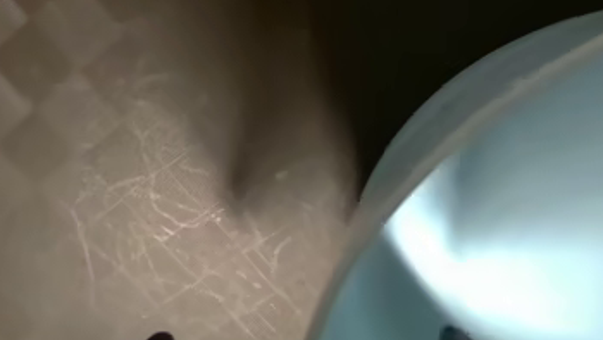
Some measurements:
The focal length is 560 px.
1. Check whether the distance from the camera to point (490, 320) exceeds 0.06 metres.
yes
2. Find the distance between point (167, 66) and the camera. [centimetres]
11.1 centimetres
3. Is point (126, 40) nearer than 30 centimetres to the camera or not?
yes
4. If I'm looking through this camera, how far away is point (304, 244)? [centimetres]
12.6 centimetres
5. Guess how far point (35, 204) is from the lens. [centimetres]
12.3 centimetres
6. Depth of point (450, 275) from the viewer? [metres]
0.124 metres
